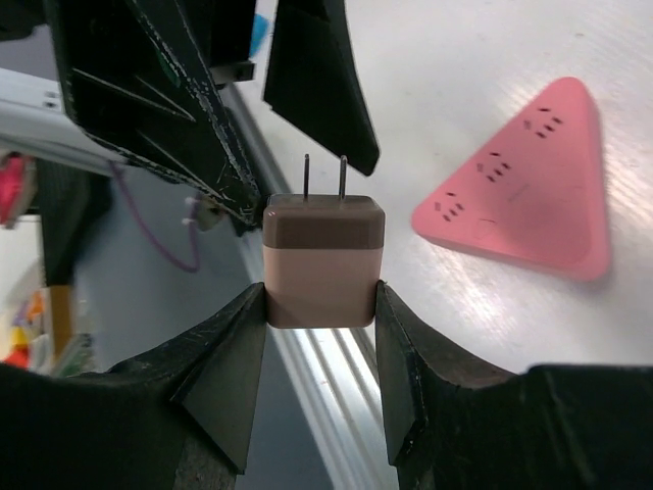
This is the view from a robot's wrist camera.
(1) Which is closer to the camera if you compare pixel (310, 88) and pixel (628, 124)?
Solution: Pixel (310, 88).
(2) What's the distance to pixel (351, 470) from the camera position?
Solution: Approx. 0.351 metres.
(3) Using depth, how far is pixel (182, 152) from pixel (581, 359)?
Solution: Approx. 0.269 metres.
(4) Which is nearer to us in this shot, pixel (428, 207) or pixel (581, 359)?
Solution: Pixel (581, 359).
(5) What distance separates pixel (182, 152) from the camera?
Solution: Approx. 0.143 metres.
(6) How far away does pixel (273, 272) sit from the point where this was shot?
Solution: Approx. 0.135 metres.
